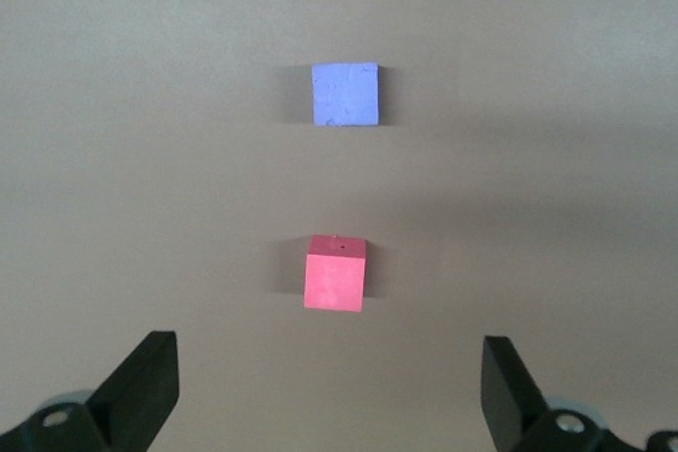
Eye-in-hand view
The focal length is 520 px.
Assess: does a 550 millimeters forward motion of the gripper leave the fingertips short of the blue-purple cube near x=346, y=90?
a: No b: Yes
Answer:
a
Does the pinkish-red cube near x=336, y=258 need to move down or up in the image so that it reaches the blue-purple cube near x=346, y=90?
a: up b: down
Answer:
a
Would a 250 millimeters advance of the gripper leave its fingertips short of the spot where they're even with the pinkish-red cube near x=336, y=258?
a: Yes b: No
Answer:
a
